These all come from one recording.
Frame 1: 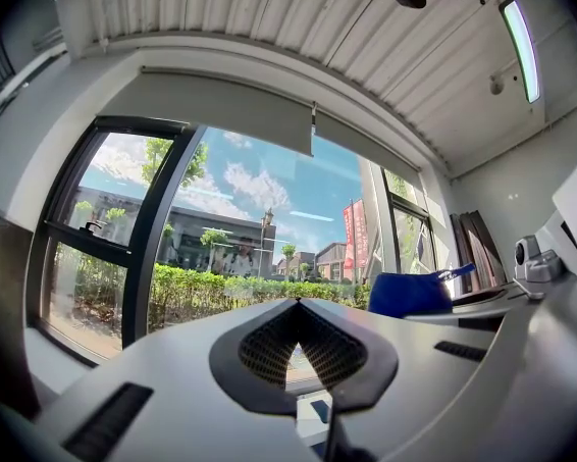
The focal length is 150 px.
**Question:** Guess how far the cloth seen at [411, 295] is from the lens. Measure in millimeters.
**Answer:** 101 millimetres

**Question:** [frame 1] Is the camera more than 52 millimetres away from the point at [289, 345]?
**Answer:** Yes

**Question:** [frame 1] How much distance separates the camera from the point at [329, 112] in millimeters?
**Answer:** 1196 millimetres

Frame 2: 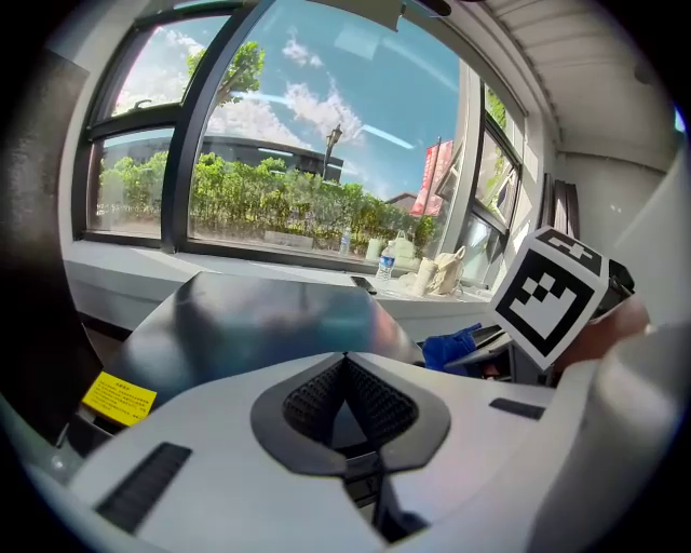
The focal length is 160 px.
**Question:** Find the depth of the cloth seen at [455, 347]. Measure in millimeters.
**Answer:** 165 millimetres

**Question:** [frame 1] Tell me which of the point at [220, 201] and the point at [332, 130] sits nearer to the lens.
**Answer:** The point at [220, 201]

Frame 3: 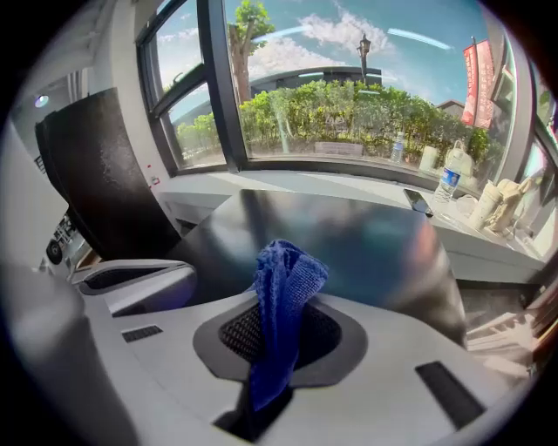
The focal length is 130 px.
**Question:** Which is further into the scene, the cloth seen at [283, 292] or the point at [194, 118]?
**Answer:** The point at [194, 118]

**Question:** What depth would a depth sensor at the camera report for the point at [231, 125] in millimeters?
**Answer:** 595 millimetres

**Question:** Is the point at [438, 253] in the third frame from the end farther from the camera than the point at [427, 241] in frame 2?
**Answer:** Yes

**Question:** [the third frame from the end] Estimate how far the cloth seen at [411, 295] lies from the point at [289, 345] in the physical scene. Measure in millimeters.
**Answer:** 104 millimetres

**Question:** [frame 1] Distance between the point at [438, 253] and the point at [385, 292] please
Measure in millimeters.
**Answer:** 2160 millimetres

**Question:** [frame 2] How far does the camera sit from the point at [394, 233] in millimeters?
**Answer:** 1036 millimetres

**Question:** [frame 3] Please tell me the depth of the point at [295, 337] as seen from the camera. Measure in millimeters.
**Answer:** 74 millimetres

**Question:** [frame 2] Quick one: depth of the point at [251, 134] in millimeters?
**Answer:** 571 millimetres

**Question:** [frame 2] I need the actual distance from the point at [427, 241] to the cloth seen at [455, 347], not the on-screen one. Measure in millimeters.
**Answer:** 1157 millimetres

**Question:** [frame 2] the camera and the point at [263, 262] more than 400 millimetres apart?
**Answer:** Yes

